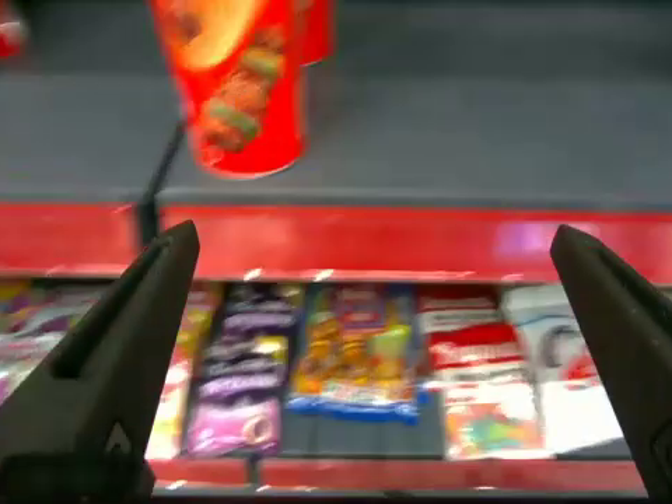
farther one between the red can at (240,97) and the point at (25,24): The point at (25,24)
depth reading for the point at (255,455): 540 mm
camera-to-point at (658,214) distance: 243 mm
